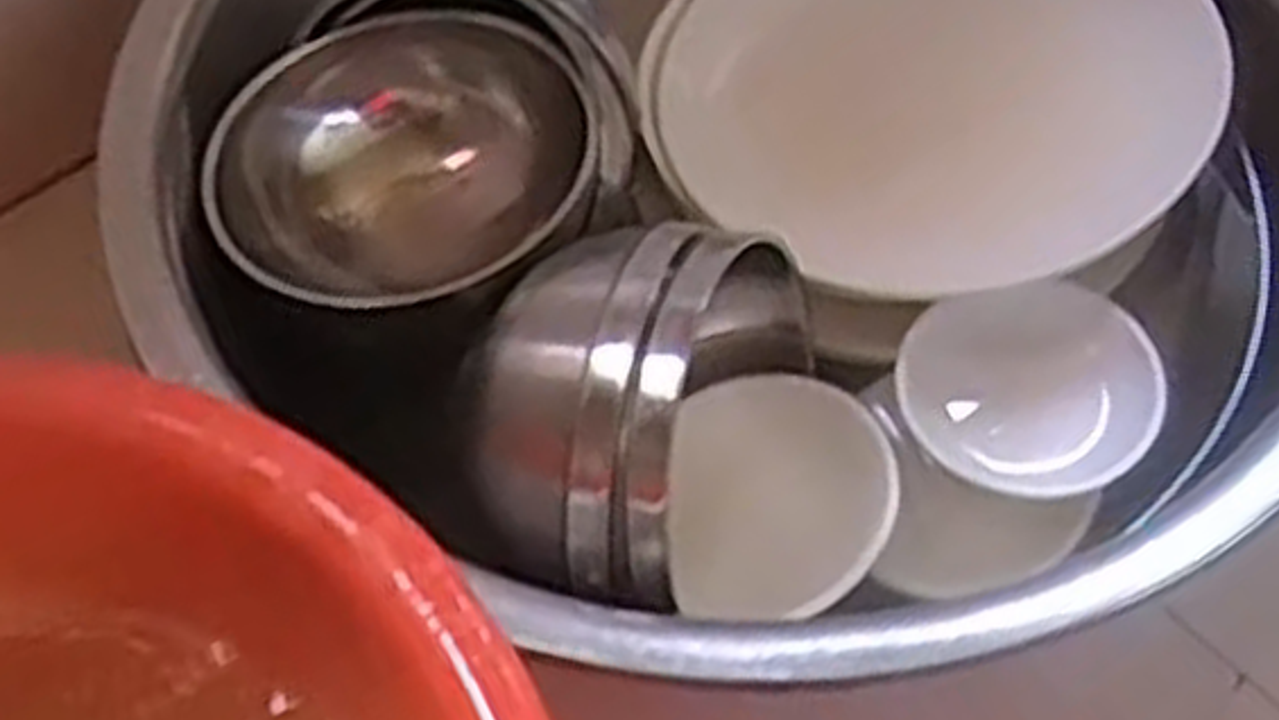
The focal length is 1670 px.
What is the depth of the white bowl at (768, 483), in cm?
59.5
